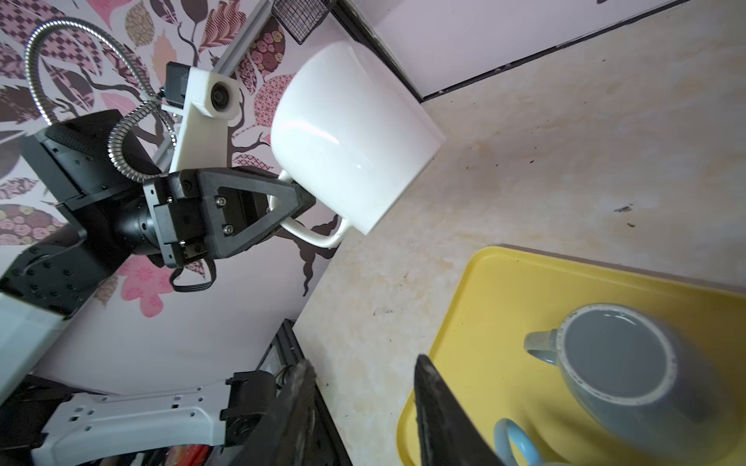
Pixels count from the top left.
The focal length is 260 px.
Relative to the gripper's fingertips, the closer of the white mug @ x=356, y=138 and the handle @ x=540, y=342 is the white mug.
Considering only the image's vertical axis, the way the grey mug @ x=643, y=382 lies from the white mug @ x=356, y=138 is down.
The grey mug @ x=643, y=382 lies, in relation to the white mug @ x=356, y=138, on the right side of it in the image.
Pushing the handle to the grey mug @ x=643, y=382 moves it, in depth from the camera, closer
